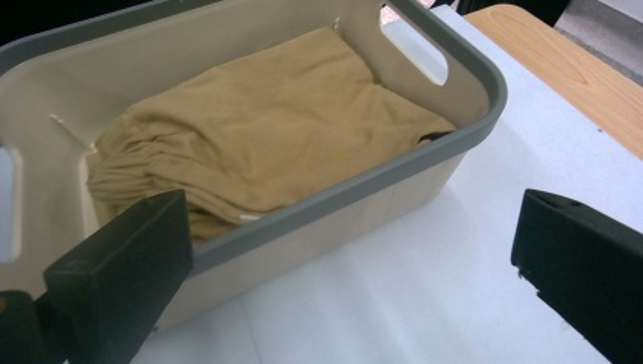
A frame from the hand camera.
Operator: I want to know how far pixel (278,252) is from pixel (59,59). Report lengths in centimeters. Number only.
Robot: 19.1
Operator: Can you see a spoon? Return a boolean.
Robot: False
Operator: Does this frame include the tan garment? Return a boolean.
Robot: True
